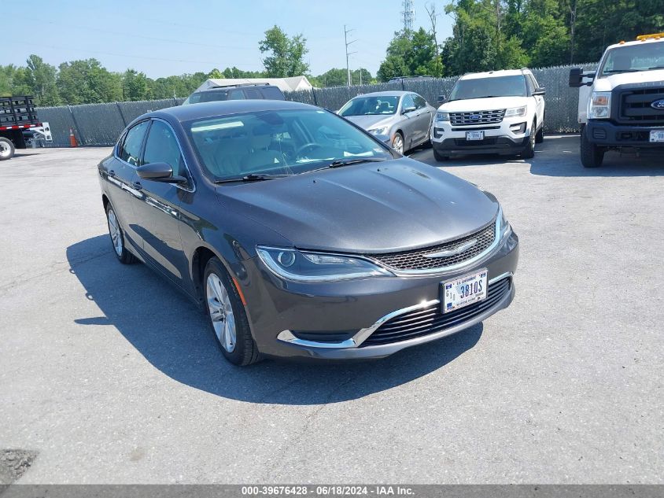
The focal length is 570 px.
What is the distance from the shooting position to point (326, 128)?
483 centimetres

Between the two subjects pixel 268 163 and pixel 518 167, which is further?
pixel 518 167

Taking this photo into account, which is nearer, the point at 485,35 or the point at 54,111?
the point at 54,111

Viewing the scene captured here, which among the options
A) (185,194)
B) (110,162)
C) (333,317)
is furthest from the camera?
(110,162)

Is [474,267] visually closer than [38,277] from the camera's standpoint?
Yes

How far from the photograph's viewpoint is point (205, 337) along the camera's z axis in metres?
4.36

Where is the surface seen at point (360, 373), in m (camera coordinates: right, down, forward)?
(0.18, 0.79, 3.64)

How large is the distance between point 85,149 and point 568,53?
46.6 m

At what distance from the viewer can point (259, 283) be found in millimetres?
3263

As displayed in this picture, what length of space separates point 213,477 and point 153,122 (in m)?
3.42

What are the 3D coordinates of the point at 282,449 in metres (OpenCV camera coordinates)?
(-0.26, 1.03, 2.93)

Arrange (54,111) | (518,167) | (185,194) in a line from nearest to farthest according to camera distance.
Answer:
1. (185,194)
2. (518,167)
3. (54,111)

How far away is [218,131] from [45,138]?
22496 mm

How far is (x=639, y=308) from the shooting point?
4248mm

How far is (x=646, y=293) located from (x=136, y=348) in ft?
12.9

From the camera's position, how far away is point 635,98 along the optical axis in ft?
29.0

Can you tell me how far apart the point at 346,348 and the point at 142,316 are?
7.91 ft

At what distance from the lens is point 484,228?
11.7ft

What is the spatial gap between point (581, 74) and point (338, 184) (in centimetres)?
840

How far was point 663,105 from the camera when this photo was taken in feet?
28.3

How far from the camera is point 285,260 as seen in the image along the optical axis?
3.20m

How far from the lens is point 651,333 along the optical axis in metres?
3.82

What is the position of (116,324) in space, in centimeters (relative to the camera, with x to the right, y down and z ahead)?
(-179, 63, 477)
